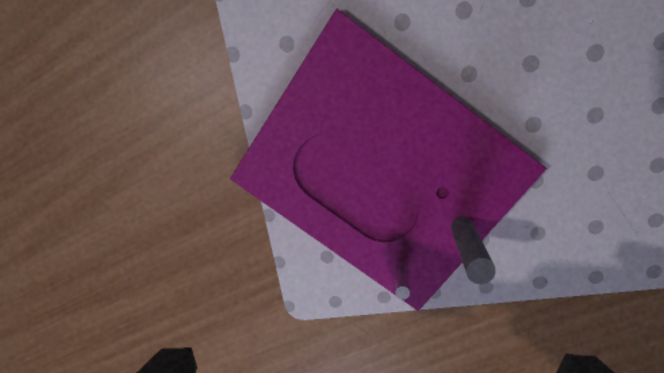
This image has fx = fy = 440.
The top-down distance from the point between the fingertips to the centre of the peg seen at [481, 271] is 3.9 centimetres.
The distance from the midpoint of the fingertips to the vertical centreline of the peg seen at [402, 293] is 2.4 centimetres.
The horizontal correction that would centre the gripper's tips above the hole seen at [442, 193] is 3.5 centimetres.
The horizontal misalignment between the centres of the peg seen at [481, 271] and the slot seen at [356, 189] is 6.0 centimetres.
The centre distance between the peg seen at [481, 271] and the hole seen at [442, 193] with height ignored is 2.1 centimetres.
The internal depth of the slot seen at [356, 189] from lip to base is 0.3 centimetres.
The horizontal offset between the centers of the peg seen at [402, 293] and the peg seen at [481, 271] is 3.9 centimetres.
